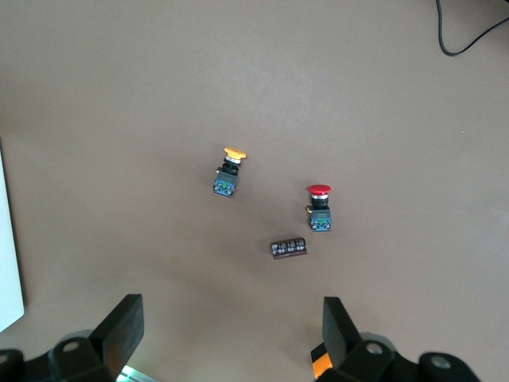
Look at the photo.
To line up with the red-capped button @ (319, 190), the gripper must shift right.
